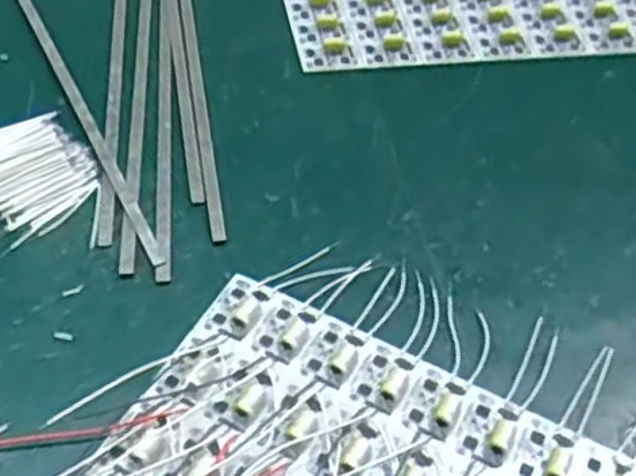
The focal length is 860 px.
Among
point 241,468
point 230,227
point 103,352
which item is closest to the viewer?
point 241,468

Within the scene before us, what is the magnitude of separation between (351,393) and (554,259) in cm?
12.3

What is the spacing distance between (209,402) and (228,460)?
26 millimetres

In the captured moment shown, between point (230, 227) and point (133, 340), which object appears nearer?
point (133, 340)

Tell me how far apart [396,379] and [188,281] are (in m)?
0.100

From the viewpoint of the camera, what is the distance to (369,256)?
394mm

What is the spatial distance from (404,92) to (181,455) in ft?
0.828

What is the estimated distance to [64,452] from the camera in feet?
1.040

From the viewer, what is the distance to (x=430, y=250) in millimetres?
399

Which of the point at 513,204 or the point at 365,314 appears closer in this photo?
the point at 365,314

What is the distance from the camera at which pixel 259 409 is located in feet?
1.083

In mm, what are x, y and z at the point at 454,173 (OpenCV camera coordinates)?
(70, -33, 440)

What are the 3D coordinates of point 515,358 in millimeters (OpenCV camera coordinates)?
(82, 50, 358)

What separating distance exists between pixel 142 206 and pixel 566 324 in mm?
199

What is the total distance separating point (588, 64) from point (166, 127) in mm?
258

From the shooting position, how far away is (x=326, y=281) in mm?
380

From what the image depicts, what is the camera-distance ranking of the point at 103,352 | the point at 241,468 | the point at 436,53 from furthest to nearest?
the point at 436,53 → the point at 103,352 → the point at 241,468

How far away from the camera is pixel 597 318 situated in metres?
0.381

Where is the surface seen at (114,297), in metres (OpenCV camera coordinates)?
(-0.087, 0.025, 0.366)

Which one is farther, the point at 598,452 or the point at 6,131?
the point at 6,131

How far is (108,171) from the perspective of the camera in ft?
1.350

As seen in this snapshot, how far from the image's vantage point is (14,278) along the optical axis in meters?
0.369

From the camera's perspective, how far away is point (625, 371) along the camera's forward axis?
35.8cm
